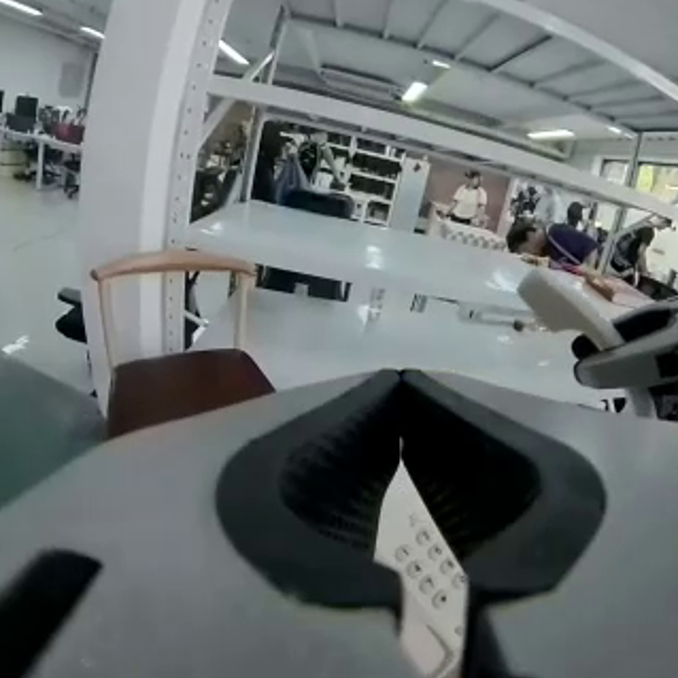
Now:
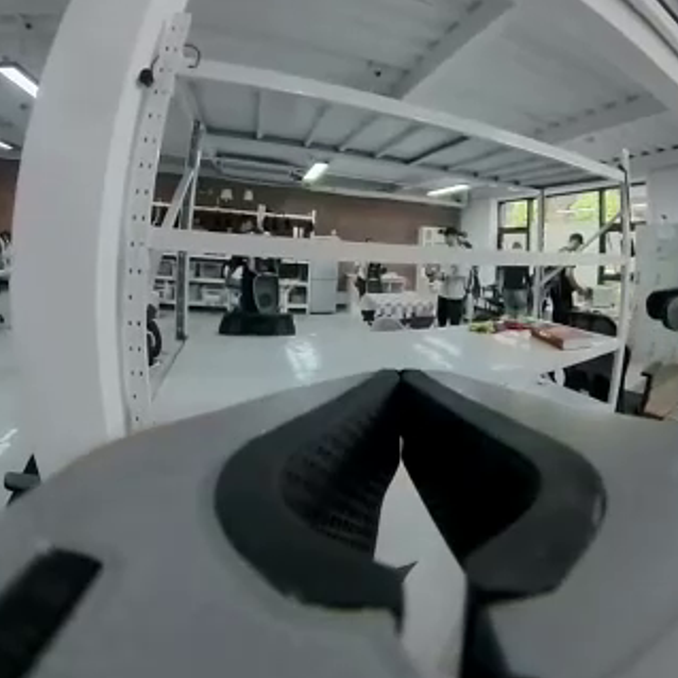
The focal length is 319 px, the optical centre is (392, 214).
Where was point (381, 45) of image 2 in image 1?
out of view
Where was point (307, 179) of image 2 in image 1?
[406, 100]
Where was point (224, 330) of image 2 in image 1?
[283, 205]
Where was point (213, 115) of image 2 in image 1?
[303, 3]
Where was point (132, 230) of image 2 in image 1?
[195, 76]
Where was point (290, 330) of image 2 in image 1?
[343, 216]
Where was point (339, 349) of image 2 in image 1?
[380, 239]
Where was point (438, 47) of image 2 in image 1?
out of view
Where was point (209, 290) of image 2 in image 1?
hidden
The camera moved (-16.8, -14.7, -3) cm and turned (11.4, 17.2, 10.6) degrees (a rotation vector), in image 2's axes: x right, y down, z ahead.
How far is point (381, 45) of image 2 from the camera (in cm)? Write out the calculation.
Same point in image 1: out of view, so can't triangulate
Estimated depth ≈ 223.8 cm
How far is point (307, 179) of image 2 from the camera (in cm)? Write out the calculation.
Same point in image 1: (406, 100)
Lens distortion: small
With the camera's turn undone = (406, 100) rotated by (-11.4, -17.2, -10.6) degrees = (295, 173)
Disparity in x = 295 - 307 = -12 px
Pixels from centre = 295 - 392 = -97 px
Depth = (focal length * move right - pixels from centre * move ahead) / disparity = (319 * (-16.8) - (-97) * (-3)) / (-12) = (-5359.2 - 291) / (-12) = -5650.2 / (-12) = 470.8 cm
